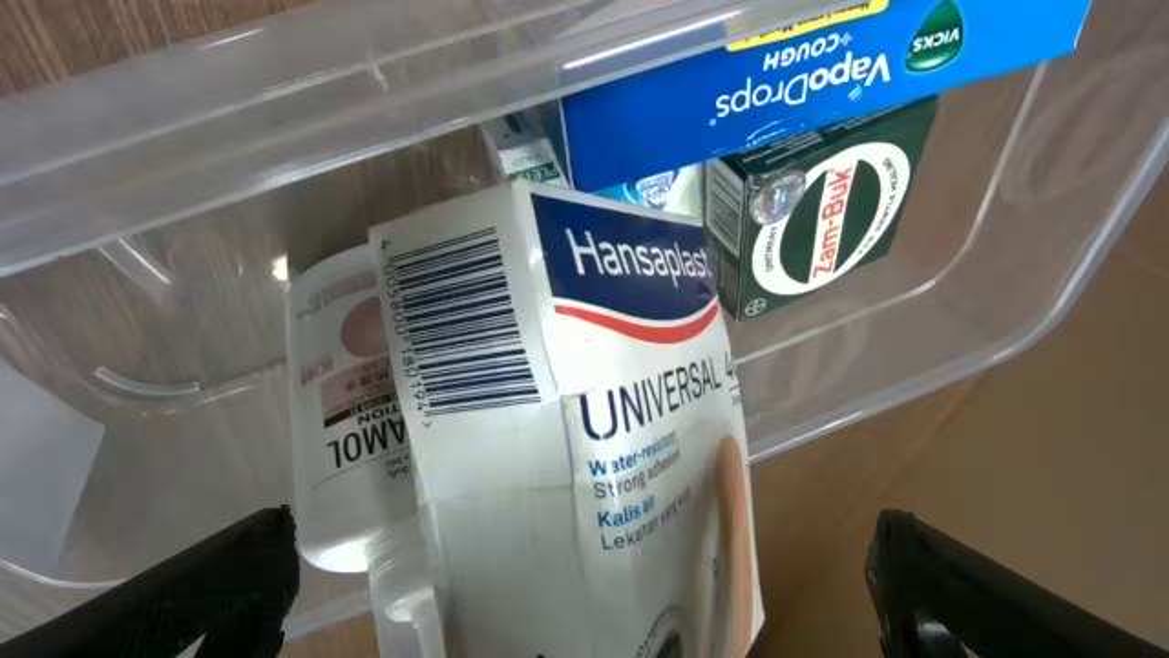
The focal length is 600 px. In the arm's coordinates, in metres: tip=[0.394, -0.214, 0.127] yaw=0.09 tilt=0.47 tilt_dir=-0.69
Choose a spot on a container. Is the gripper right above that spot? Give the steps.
Container: at (128, 284)
Where the gripper would land: (579, 540)
Error right in the image: about -0.102 m
Error up in the image: about -0.031 m (as if seen from straight overhead; perspective puts the point's pixel above the landing spot)
Image right, in the arm's axes = (cos(yaw), sin(yaw)) = (cos(0.09), sin(0.09)) = (0.996, 0.090)
Image up, in the arm's axes = (-sin(yaw), cos(yaw)) = (-0.090, 0.996)
Move = error right * image right + error up * image up = -0.102 * (0.996, 0.090) + (-0.031) * (-0.090, 0.996) = (-0.099, -0.040) m
New position = tip + move = (0.394, -0.214) + (-0.099, -0.040) = (0.295, -0.254) m
Length of the move = sqrt((-0.099)^2 + (-0.040)^2) = 0.107 m
Lined up (within 0.02 m)? 0.107 >= 0.02, so no
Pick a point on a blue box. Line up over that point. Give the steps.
Blue box: at (883, 53)
Where the gripper would land: (579, 540)
Error right in the image: about 0.081 m
Error up in the image: about 0.049 m
Image right, in the arm's axes = (cos(yaw), sin(yaw)) = (cos(0.09), sin(0.09)) = (0.996, 0.090)
Image up, in the arm's axes = (-sin(yaw), cos(yaw)) = (-0.090, 0.996)
Move = error right * image right + error up * image up = 0.081 * (0.996, 0.090) + 0.049 * (-0.090, 0.996) = (0.076, 0.056) m
New position = tip + move = (0.394, -0.214) + (0.076, 0.056) = (0.470, -0.158) m
Length of the move = sqrt(0.076^2 + 0.056^2) = 0.094 m
Lined up already (within 0.02 m)? 0.094 >= 0.02, so no
